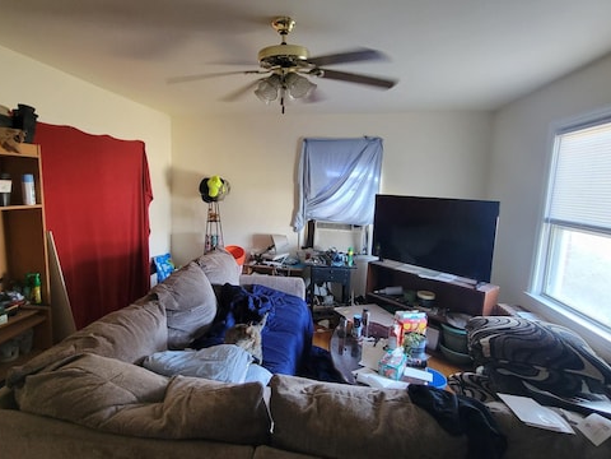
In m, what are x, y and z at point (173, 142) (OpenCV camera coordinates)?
(-1.74, -1.14, 4.00)

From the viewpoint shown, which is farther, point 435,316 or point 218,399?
point 435,316

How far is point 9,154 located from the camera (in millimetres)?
1623

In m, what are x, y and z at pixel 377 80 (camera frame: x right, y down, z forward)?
(0.42, -0.91, 2.03)

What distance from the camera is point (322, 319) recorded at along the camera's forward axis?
365 cm

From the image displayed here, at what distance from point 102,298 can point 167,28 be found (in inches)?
91.0

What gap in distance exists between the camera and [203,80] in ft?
8.33

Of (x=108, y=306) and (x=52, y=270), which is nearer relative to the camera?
(x=52, y=270)

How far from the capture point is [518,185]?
3.23m

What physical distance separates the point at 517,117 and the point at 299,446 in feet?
11.5

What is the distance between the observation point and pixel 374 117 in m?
3.86

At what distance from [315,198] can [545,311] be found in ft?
7.71

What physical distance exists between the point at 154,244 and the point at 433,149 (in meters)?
3.48

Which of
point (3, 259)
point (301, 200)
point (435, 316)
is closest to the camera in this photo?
point (3, 259)

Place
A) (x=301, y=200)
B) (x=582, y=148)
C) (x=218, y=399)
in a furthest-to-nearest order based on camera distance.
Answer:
(x=301, y=200) → (x=582, y=148) → (x=218, y=399)

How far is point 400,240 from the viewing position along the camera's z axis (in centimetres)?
351

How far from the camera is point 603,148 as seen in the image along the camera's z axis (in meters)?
2.34

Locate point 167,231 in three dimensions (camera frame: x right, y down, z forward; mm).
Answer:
(-1865, 27, 4081)

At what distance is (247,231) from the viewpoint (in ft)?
13.5

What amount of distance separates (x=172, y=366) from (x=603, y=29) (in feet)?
8.96

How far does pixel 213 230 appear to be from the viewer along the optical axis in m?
4.15

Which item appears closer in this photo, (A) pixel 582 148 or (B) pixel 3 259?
(B) pixel 3 259

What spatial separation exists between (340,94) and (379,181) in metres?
1.23
